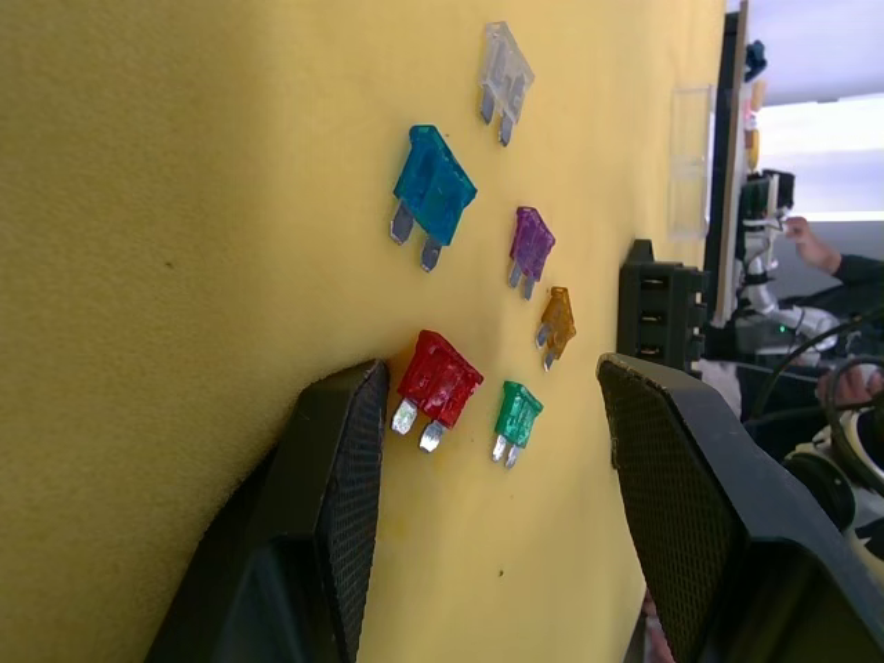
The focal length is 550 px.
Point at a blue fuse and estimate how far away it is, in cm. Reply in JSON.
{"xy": [434, 189], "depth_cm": 10.0}
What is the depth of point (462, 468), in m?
0.124
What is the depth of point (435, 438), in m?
0.110
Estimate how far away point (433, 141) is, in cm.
9.7
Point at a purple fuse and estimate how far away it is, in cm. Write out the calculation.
Location: (532, 242)
Endpoints: (524, 297), (538, 211)
Span in pixels = √((538 − 524)² + (297 − 211)²) = 87 px
Physical span ≈ 2.4 cm
Depth = focal length × physical span ÷ span in pixels = 550 × 2.4 ÷ 87 = 15.2 cm
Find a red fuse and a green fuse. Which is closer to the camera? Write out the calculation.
Red fuse: at (439, 380), depth ≈ 10.4 cm
Green fuse: at (520, 408), depth ≈ 14.5 cm
Comparison: 10.4 < 14.5
Closer: red fuse
